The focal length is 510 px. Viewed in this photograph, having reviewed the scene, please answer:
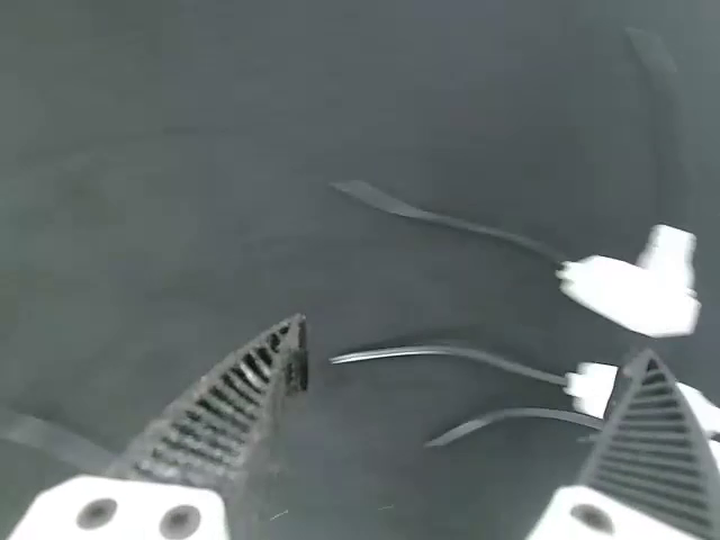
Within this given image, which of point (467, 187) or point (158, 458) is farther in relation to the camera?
point (467, 187)

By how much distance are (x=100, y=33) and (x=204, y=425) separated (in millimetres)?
282

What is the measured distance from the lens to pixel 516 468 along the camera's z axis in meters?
0.269

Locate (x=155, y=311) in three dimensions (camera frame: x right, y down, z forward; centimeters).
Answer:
(-10.5, 2.6, 27.3)

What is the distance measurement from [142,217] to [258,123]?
82 millimetres

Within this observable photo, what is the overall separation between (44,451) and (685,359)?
34.2 cm

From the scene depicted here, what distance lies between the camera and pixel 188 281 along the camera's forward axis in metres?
0.275

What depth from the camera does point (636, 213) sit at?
11.32 inches

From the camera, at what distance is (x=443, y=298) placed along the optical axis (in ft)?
0.913

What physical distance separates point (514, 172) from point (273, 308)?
0.154 metres

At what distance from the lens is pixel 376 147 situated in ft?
0.945

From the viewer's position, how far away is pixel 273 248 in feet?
0.915

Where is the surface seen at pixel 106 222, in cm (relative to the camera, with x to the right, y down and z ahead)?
(-13.4, -2.2, 27.7)

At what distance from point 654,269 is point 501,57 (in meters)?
0.147

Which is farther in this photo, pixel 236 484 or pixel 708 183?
pixel 708 183

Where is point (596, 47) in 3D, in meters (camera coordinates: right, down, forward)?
(0.141, -0.125, 0.299)

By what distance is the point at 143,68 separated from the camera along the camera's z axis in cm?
28.9

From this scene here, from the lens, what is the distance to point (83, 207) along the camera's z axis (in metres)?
0.278

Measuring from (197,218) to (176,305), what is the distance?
48 millimetres

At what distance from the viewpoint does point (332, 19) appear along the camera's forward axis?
296mm

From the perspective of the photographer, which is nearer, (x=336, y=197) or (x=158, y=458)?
(x=158, y=458)
